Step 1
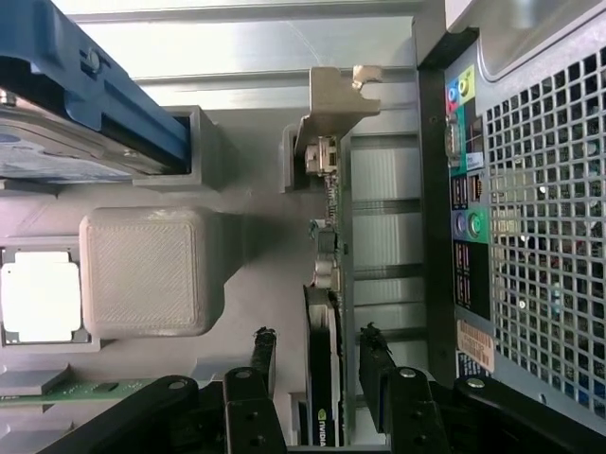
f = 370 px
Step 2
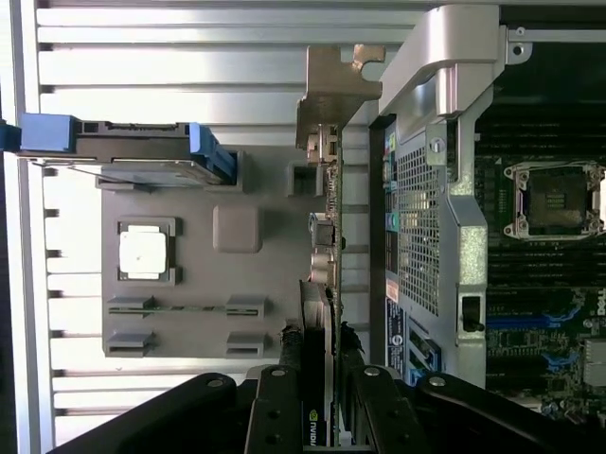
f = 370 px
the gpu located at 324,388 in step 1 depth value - 14.6 cm.
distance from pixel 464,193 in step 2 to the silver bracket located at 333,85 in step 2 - 13.5 cm.
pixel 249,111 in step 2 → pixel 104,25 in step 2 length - 16.5 cm.
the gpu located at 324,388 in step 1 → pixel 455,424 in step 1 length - 6.2 cm.
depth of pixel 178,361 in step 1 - 22.0 cm.
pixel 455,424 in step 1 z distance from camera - 9.3 cm.
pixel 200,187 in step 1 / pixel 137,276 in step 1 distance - 12.2 cm.
